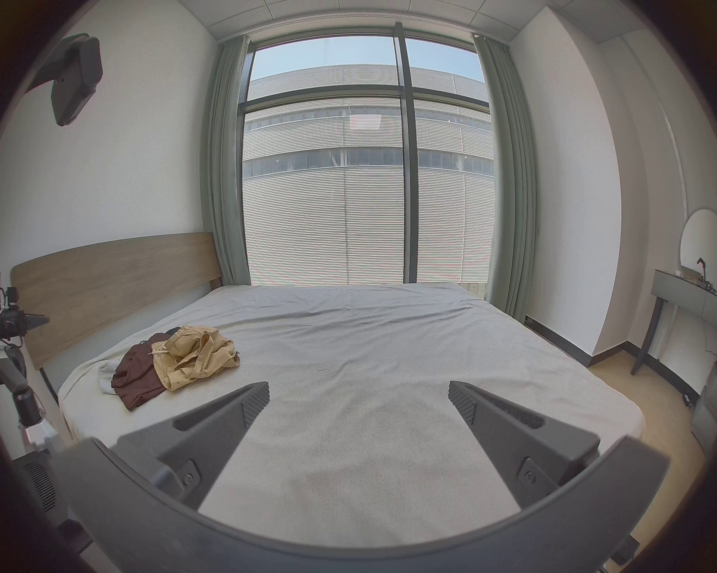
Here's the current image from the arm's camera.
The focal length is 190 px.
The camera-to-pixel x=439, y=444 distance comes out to 29.1 centimeters.
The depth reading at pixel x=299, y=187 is 144.1 centimeters.
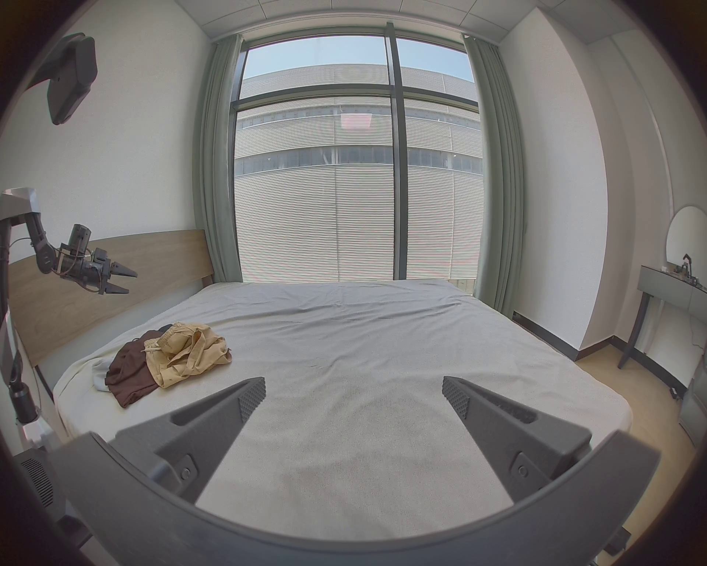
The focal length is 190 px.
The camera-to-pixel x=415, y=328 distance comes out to 73.8 centimeters.
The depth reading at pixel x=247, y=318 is 83.1 centimeters.
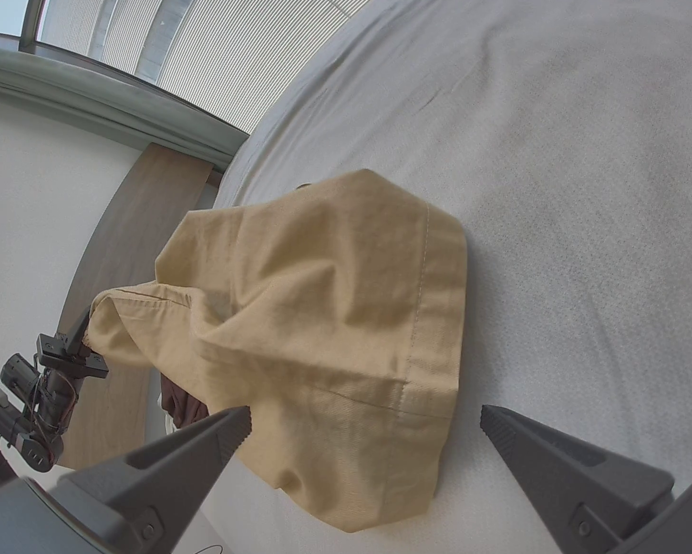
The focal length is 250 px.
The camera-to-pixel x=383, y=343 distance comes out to 9.7 centimeters.
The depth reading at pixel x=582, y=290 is 7.1 centimeters.
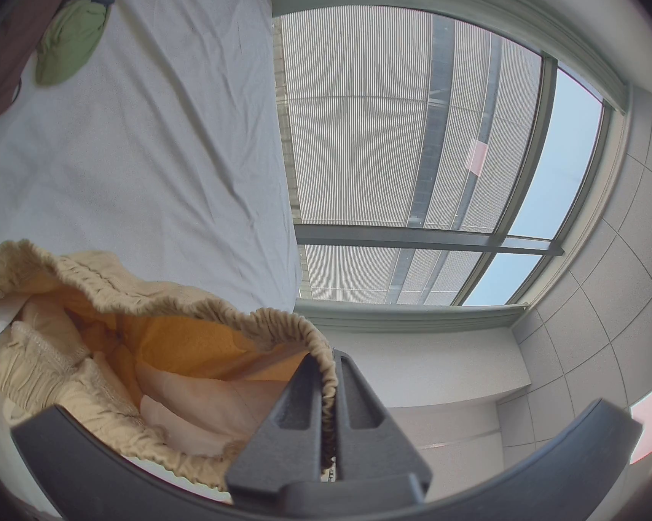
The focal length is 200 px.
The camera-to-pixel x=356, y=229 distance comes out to 144.2 centimeters.
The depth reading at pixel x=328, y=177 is 121.7 centimeters.
